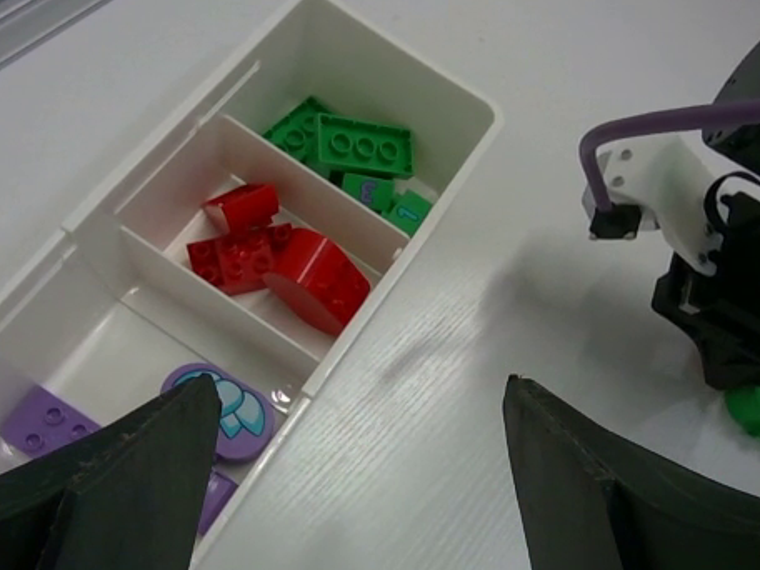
### If you're looking at the small purple plastic lego brick at (42, 424) in the image and want to look at the green lego at (357, 145) next, which way do you shift your gaze, right or left?
right

### Rotate the picture so its left edge becomes the top. Is the small purple plastic lego brick at (42, 424) now above or below the green lego at (357, 145)?
above

